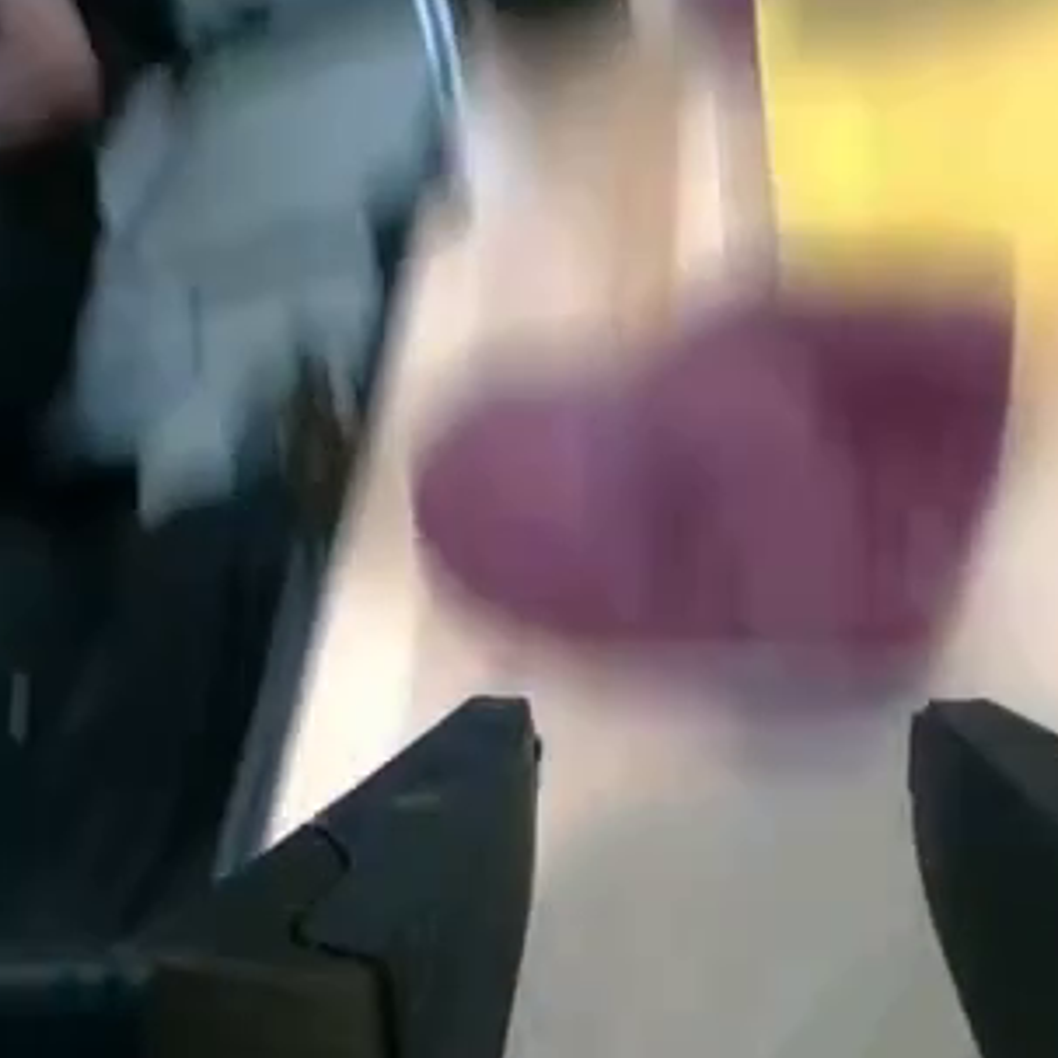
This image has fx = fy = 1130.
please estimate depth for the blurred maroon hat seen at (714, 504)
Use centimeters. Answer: Approx. 31.7 centimeters.
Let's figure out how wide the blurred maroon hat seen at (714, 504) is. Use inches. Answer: Approx. 4.4 inches.
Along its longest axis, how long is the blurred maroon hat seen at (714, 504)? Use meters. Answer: Approx. 0.198 meters.
